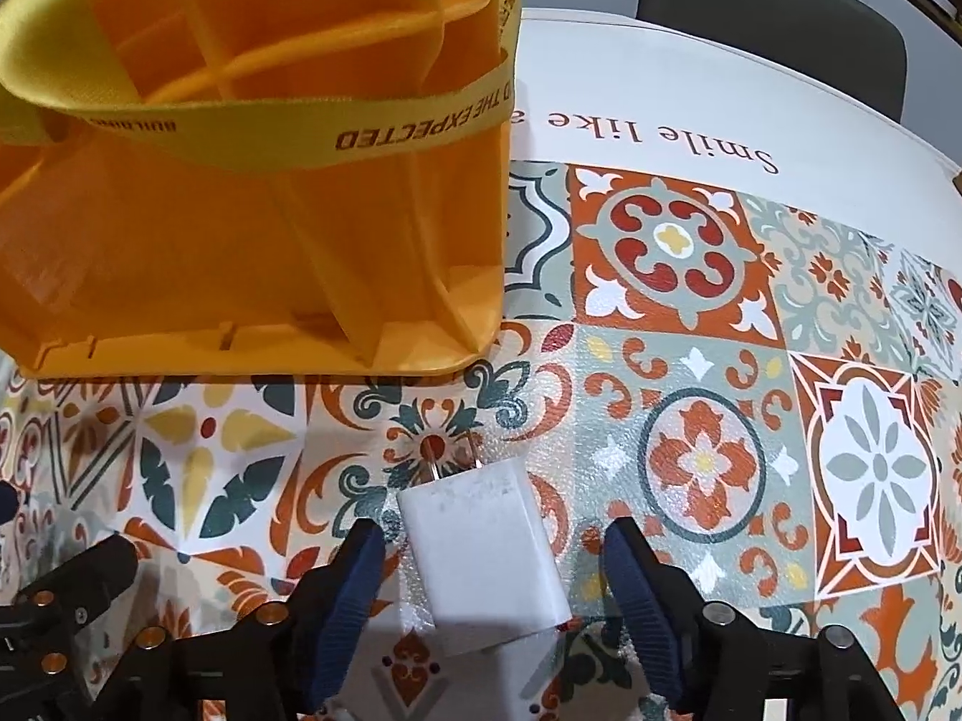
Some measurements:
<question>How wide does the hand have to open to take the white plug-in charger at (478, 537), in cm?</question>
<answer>Around 3.5 cm, I'd say.</answer>
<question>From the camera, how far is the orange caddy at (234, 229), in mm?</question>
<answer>That's 92 mm.</answer>
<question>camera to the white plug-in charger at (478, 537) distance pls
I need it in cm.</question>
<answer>The white plug-in charger at (478, 537) sits about 11.0 cm away.</answer>
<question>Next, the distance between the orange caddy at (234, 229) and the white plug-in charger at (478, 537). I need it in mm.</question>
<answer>102 mm</answer>
